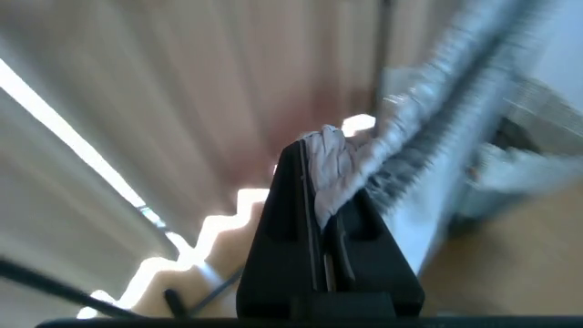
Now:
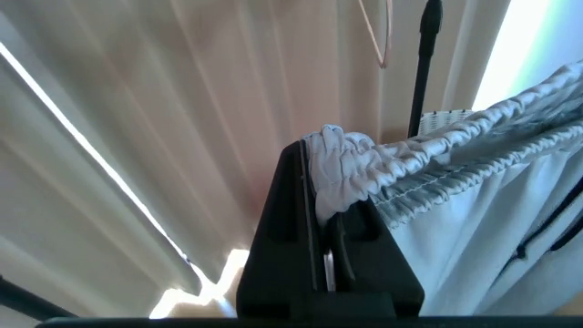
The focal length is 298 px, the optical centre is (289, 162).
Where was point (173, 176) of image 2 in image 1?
[140, 143]
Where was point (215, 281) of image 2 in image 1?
[193, 245]
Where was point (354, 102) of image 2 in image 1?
[320, 60]
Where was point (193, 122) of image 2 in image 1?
[155, 84]
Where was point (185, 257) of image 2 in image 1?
[161, 226]
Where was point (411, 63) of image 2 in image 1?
[373, 19]
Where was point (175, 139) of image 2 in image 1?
[138, 104]
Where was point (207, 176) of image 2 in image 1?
[175, 141]
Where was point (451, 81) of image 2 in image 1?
[413, 38]
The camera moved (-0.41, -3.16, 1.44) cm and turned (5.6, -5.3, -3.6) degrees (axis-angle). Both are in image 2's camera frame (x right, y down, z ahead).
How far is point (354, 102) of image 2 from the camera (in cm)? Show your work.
Same point in image 1: (320, 60)
Lens distortion: small
With the camera's turn undone = (320, 60) rotated by (-5.6, 5.3, 3.6) degrees = (352, 93)
Parallax in y = 93 - 102 = -9 px, too small to triangulate
Depth by eye ≈ 95.1 cm
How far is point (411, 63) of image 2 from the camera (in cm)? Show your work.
Same point in image 1: (373, 19)
Lens distortion: small
With the camera's turn undone = (373, 19) rotated by (-5.6, 5.3, 3.6) degrees = (408, 56)
Parallax in y = 56 - 63 = -7 px, too small to triangulate
Depth by eye ≈ 99.4 cm
